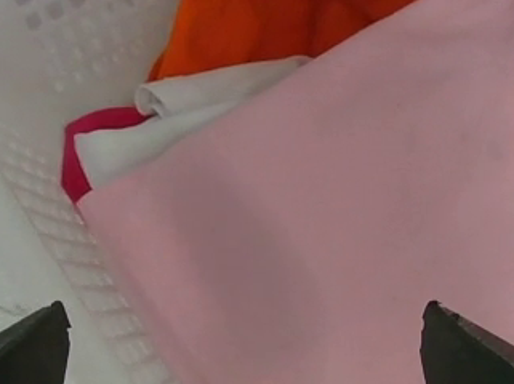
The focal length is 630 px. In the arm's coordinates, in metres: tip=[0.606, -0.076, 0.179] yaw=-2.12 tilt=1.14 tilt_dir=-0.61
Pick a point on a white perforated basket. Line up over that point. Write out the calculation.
White perforated basket: at (63, 42)
Going straight down, the gripper lands at: (217, 352)
Offset right in the image ≈ -0.065 m
Offset up in the image ≈ 0.130 m
Image right, in the arm's axes = (cos(yaw), sin(yaw)) = (cos(-2.12), sin(-2.12)) = (-0.522, -0.853)
Image up, in the arm's axes = (-sin(yaw), cos(yaw)) = (0.853, -0.522)
Move = offset right × image right + offset up × image up = -0.065 × (-0.522, -0.853) + 0.130 × (0.853, -0.522) = (0.145, -0.012) m
Goal = tip + move = (0.606, -0.076) + (0.145, -0.012) = (0.751, -0.088) m
Distance to move = √(0.145² + (-0.012)²) = 0.145 m
Lined up before moving (within 0.02 m)? 0.145 ≥ 0.02, so no
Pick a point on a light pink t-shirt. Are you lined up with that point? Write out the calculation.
Light pink t-shirt: at (429, 218)
Going straight down, the gripper lands at: (217, 352)
Offset right in the image ≈ 0.082 m
Offset up in the image ≈ 0.051 m
Image right, in the arm's axes = (cos(yaw), sin(yaw)) = (cos(-2.12), sin(-2.12)) = (-0.522, -0.853)
Image up, in the arm's axes = (-sin(yaw), cos(yaw)) = (0.853, -0.522)
Move = offset right × image right + offset up × image up = 0.082 × (-0.522, -0.853) + 0.051 × (0.853, -0.522) = (0.001, -0.097) m
Goal = tip + move = (0.606, -0.076) + (0.001, -0.097) = (0.607, -0.173) m
Distance to move = √(0.001² + (-0.097)²) = 0.097 m
Lined up (within 0.02 m)? 0.097 ≥ 0.02, so no
